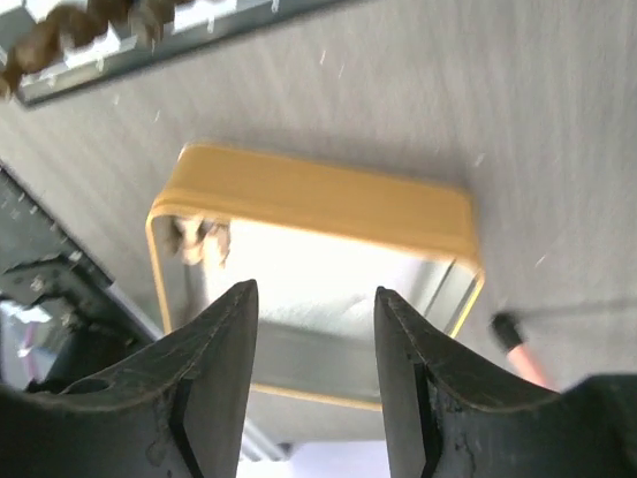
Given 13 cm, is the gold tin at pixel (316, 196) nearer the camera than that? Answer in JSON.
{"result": false}
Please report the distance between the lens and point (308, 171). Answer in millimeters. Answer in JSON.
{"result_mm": 283}
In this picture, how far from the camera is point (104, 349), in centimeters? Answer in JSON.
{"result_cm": 42.5}
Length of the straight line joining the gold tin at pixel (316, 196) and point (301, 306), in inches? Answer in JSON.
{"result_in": 5.7}
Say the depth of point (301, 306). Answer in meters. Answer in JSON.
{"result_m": 0.393}
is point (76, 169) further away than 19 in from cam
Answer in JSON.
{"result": false}
